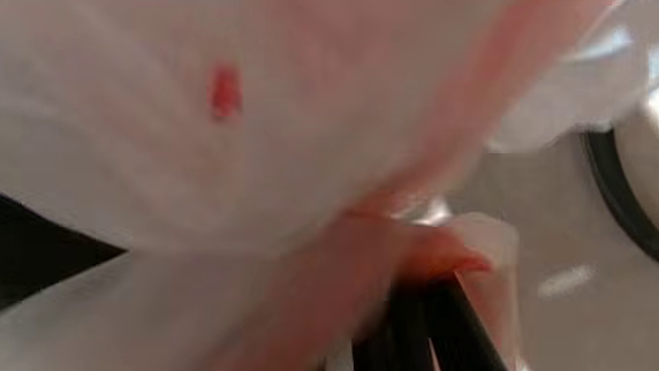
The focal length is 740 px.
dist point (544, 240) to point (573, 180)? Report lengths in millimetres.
about 35 mm
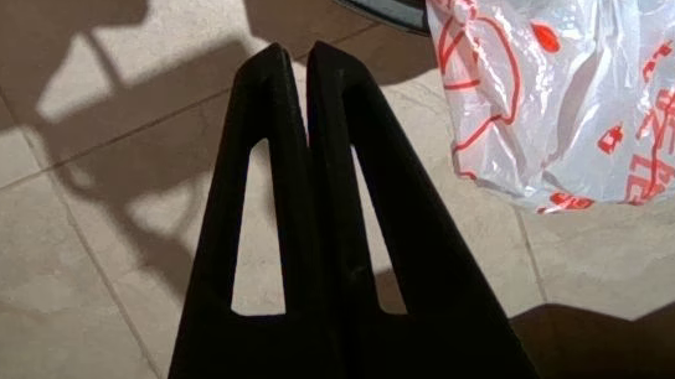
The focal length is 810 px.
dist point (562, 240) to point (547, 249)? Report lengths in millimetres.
about 14 mm
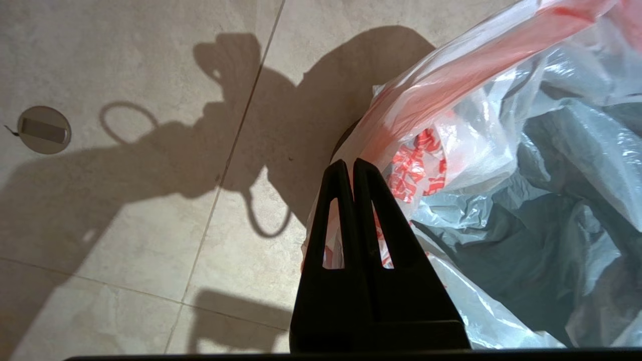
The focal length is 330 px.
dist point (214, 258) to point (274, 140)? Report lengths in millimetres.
about 189 mm
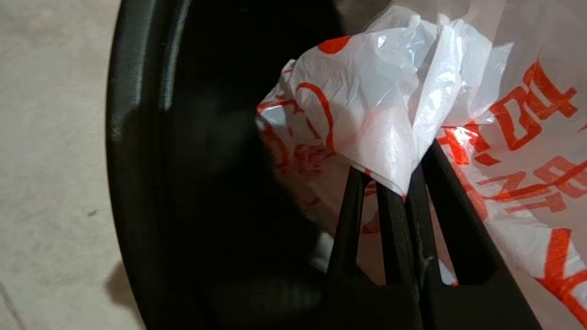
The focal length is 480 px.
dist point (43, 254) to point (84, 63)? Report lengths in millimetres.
about 144 mm
